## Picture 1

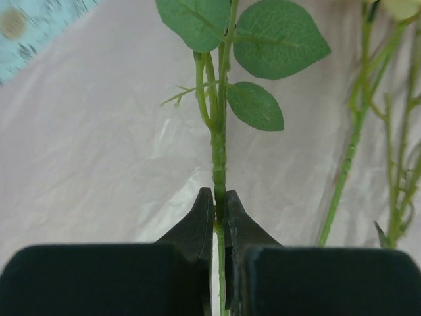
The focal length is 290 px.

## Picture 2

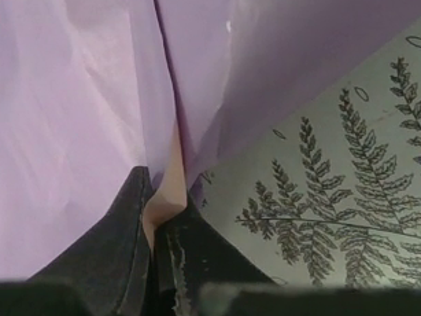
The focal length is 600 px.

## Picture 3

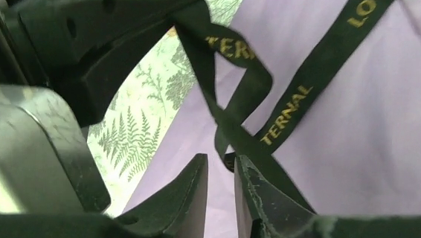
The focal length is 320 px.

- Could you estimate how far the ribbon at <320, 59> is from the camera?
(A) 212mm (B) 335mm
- A
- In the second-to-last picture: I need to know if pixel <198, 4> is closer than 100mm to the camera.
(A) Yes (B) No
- B
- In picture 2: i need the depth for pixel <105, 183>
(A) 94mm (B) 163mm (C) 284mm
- B
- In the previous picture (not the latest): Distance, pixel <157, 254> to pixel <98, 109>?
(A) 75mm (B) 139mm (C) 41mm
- A
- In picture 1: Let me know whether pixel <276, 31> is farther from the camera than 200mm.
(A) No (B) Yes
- A
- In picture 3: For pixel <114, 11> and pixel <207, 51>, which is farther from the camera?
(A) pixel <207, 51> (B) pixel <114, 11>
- A
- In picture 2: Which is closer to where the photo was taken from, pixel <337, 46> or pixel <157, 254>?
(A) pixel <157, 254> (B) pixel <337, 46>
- A
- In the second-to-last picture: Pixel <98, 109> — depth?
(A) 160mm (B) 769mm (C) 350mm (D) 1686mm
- A
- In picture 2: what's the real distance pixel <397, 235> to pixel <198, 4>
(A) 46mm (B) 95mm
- B
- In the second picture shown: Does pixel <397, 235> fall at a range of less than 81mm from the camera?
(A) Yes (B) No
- B
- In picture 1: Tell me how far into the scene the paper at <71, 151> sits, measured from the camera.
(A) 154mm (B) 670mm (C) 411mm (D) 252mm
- D
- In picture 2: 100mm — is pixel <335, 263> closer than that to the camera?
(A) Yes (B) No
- B
